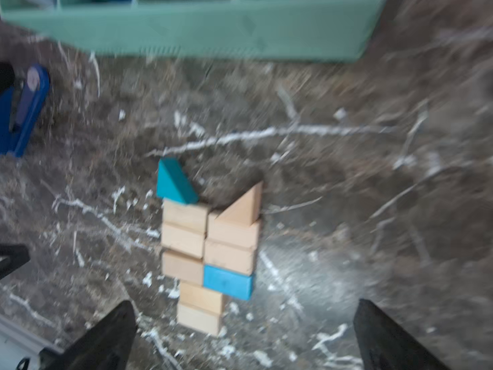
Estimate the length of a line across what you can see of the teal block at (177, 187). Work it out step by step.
Real size ≈ 4.2 cm
Endpoints: (177, 201), (179, 165)
Apparent size = √((179 − 177)² + (201 − 165)²) = 36 px
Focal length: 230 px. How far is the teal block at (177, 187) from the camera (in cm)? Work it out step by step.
Depth = focal length × real size / apparent size = 230 × 4.2 / 36 = 26.8 cm
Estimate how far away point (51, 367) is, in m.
0.063
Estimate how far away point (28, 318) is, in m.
0.446
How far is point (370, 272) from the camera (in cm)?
22.7
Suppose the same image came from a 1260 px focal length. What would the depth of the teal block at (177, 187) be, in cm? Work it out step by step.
Depth = focal length × real size / apparent size = 1260 × 4.2 / 36 = 147.0 cm
